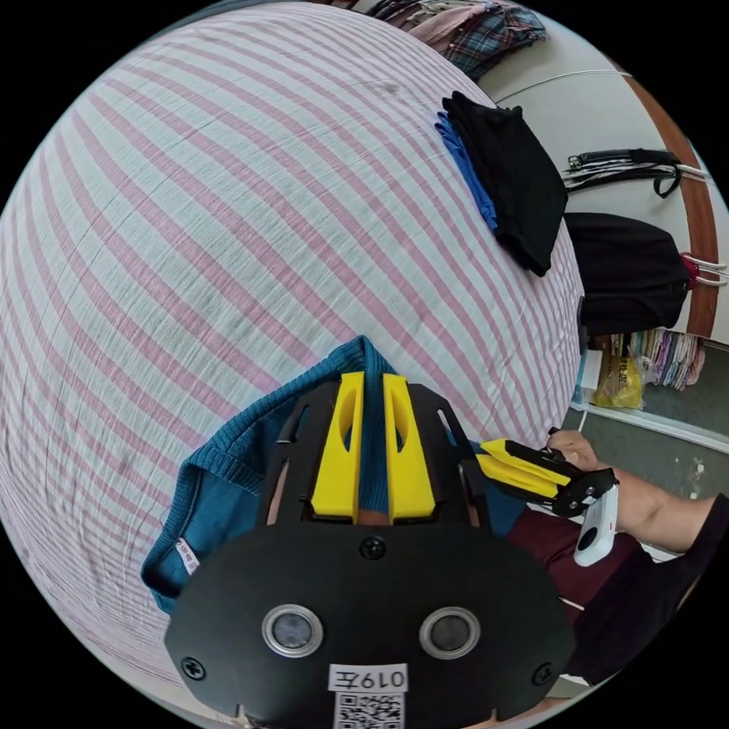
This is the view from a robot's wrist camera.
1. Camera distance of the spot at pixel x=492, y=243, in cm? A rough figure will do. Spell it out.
Twenty-six centimetres.
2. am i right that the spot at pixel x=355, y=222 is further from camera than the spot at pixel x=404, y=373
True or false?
False.
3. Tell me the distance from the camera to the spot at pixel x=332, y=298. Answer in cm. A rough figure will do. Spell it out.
Eighteen centimetres.
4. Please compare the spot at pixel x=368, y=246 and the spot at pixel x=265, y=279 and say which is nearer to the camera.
The spot at pixel x=265, y=279.
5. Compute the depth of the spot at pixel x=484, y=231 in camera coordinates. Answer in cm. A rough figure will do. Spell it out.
Twenty-five centimetres.
